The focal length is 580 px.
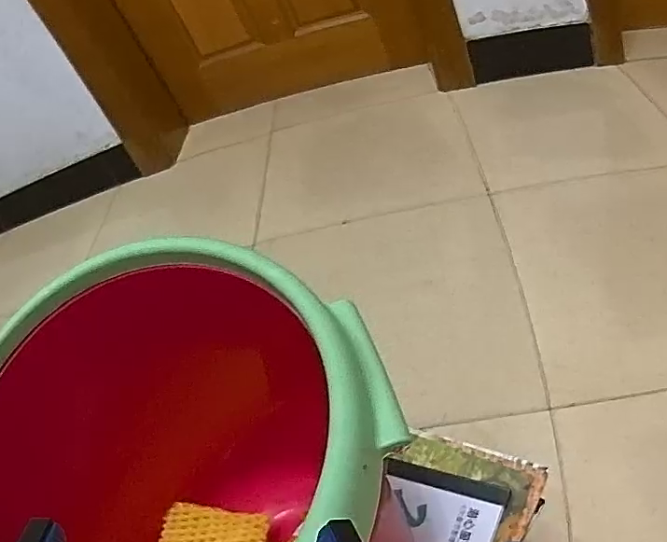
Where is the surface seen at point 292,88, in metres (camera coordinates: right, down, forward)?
(-0.102, -0.557, 1.696)

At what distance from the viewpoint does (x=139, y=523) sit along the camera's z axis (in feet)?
1.21

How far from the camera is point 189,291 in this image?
11.45 inches

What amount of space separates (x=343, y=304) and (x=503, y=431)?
57.9 cm

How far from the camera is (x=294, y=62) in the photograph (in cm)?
164.3

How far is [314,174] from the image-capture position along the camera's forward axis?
4.430ft

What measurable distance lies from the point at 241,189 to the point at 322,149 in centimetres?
22.5

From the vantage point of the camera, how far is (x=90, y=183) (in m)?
1.67

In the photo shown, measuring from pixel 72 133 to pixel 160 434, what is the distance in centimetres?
145.9

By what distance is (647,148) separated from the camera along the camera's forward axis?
3.561 ft

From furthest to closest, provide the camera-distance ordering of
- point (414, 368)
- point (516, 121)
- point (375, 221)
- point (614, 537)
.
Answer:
point (516, 121) > point (375, 221) > point (414, 368) > point (614, 537)

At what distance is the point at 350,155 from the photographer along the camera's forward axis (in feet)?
4.47

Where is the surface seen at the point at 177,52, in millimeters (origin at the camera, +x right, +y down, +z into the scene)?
(-430, -674, 1619)

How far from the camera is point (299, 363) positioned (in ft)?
0.98

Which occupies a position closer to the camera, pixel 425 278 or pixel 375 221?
pixel 425 278

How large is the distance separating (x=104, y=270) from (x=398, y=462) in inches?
10.43

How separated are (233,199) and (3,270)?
79.5cm

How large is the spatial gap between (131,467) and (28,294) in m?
1.25

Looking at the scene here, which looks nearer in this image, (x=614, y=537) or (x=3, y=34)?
(x=614, y=537)

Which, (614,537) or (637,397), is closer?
(614,537)

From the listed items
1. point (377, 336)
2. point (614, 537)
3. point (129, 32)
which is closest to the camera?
point (614, 537)

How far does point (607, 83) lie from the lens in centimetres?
130.1

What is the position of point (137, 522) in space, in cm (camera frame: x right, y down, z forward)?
(-13.7, 18.0, 36.8)
